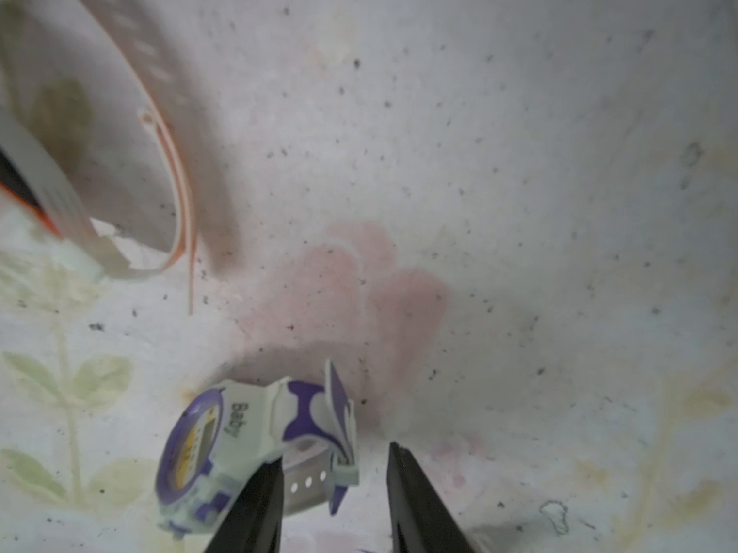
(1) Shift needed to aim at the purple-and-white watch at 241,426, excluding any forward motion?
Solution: 0.9 inches left; 0.9 inches up.
